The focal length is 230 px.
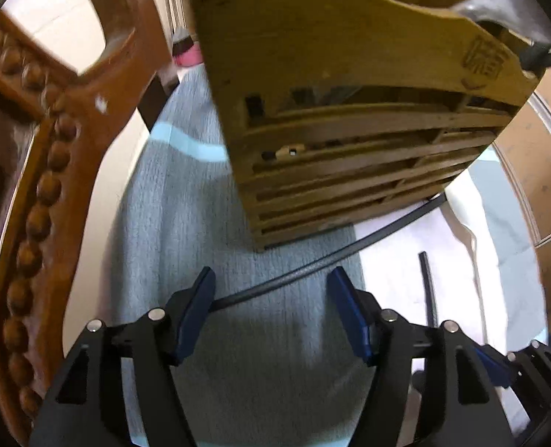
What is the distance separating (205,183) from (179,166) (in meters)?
0.024

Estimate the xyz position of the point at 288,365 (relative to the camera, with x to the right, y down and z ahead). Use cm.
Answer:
(0.7, 7.4, 10.1)

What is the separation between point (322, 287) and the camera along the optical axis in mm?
118

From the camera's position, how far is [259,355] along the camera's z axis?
10.3 cm

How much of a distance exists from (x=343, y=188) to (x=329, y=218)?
1.22 inches

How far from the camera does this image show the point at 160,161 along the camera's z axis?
5.35 inches

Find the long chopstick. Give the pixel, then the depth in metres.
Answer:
(331, 259), 0.121 metres

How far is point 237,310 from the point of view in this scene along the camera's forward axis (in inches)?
4.42

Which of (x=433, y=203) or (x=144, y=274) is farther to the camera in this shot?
(x=433, y=203)

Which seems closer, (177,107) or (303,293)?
(303,293)

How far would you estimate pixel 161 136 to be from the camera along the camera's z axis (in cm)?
14.2

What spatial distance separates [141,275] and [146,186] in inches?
2.24

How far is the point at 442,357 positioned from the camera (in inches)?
2.04

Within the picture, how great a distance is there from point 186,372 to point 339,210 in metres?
0.117

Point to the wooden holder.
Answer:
[345,127]

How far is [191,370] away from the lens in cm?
9.8

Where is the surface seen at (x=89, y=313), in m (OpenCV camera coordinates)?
(-0.113, 0.057, 0.095)

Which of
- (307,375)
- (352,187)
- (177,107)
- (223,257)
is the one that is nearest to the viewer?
(352,187)

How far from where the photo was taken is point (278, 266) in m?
0.122
